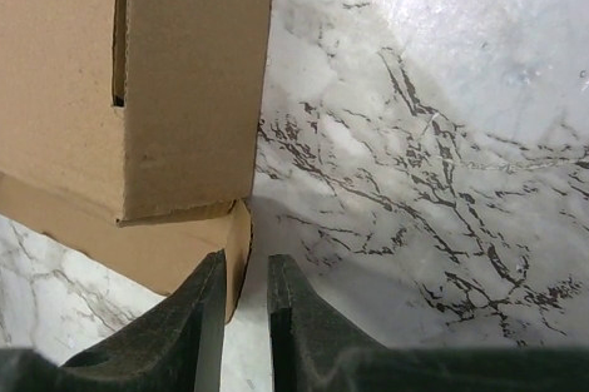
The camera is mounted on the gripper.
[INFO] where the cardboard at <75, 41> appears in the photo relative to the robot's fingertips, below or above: above
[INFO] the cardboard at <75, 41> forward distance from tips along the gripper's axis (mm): 38
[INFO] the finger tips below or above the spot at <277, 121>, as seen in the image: below
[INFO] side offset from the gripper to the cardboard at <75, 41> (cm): left by 4.5
